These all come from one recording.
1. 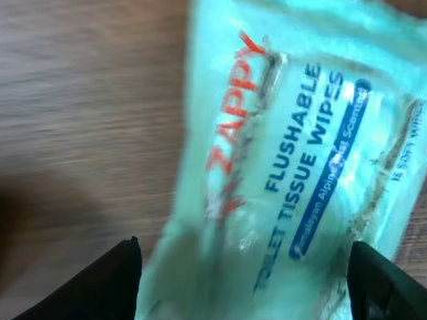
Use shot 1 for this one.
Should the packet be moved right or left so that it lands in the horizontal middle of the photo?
left
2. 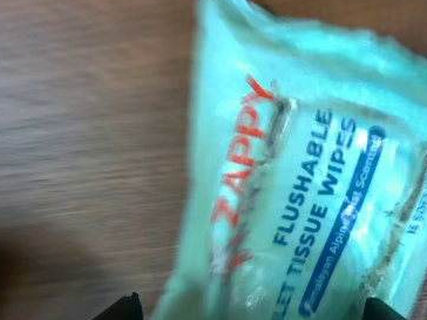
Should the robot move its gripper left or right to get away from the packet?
left
